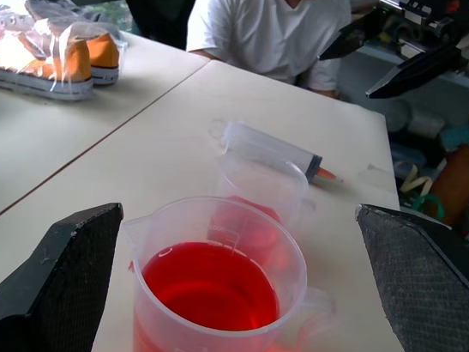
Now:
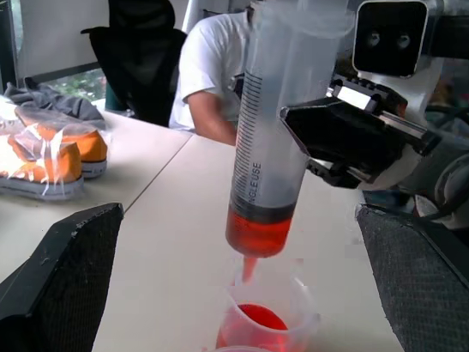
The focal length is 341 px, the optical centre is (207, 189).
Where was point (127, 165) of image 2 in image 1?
[140, 78]
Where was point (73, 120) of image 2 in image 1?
[84, 20]
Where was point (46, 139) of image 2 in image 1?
[55, 35]
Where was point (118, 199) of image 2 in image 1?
[127, 106]
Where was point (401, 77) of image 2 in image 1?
out of view
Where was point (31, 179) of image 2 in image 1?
[39, 74]
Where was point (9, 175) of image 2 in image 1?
[17, 70]
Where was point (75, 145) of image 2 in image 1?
[84, 43]
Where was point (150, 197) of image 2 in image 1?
[160, 108]
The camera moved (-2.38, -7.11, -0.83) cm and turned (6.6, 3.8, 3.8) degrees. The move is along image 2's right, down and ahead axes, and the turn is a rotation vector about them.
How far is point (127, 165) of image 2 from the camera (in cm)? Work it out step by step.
Same point in image 1: (140, 78)
Lens distortion: small
With the camera's turn undone = (140, 78) rotated by (-6.6, -3.8, -3.8) degrees = (113, 124)
Disparity in y = 124 - 165 = -41 px
Pixels from centre = 124 - 189 = -65 px
Depth = (focal length × move down - pixels from centre × move ahead) / disparity = (341 × (-7.11) - (-65) × (-0.83)) / (-41) = (-2424.51 - 53.95) / (-41) = -2478.46 / (-41) = 60.5 cm
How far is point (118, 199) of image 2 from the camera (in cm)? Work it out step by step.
Same point in image 1: (127, 106)
Lens distortion: small
With the camera's turn undone = (127, 106) rotated by (-6.6, -3.8, -3.8) degrees = (101, 152)
Disparity in y = 152 - 199 = -47 px
Pixels from centre = 152 - 189 = -37 px
Depth = (focal length × move down - pixels from centre × move ahead) / disparity = (341 × (-7.11) - (-37) × (-0.83)) / (-47) = (-2424.51 - 30.71) / (-47) = -2455.22 / (-47) = 52.2 cm
